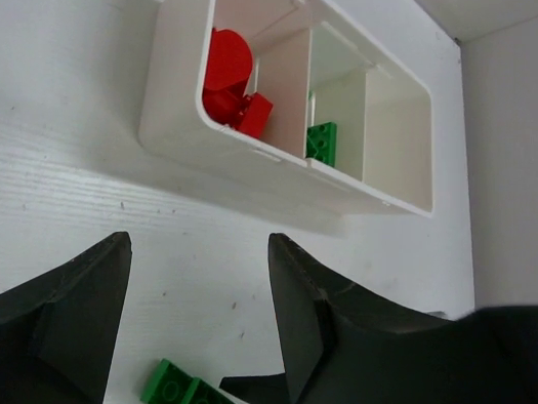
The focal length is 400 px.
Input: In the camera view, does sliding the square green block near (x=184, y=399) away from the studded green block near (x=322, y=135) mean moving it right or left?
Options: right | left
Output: left
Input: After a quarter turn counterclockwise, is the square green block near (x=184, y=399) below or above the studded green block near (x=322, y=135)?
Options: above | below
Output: below
